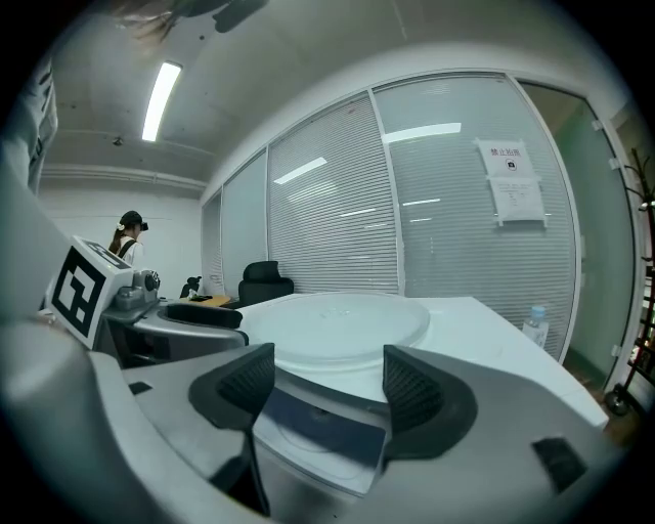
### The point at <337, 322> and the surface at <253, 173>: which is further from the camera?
surface at <253, 173>

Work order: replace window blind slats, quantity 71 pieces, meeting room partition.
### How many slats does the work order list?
The work order lists 71 pieces.

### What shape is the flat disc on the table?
It is round.

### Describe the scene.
A gripper with two dark-padded fingers reaches over a white table in an office-like room. Glass partitions with blinds line one side, with a paper notice taped up and a clear bottle standing at the table's edge. A person in a dark cap stands in the background on the left, near a black office chair.

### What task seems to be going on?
Unclear; the gripper is open and empty over a table.

